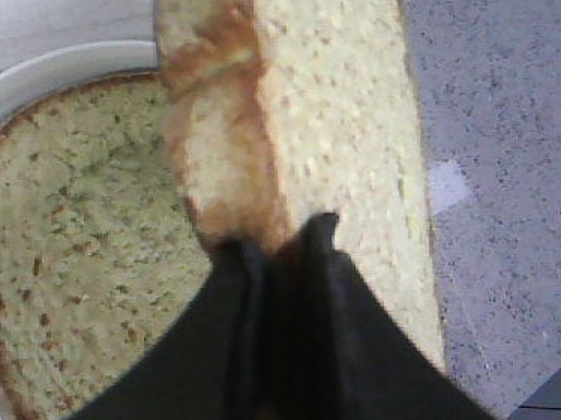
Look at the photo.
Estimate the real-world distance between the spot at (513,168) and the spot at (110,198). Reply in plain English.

The estimated distance from the spot at (110,198) to the spot at (513,168) is 9.3 inches.

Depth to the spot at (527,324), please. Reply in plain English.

The spot at (527,324) is at a depth of 14.4 inches.

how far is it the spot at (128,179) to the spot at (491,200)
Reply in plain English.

Measured in 3D, the distance from the spot at (128,179) to the spot at (491,200) is 8.2 inches.

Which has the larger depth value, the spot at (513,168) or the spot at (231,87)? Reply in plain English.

Checking the spot at (513,168) against the spot at (231,87), the farther from the camera turns out to be the spot at (513,168).

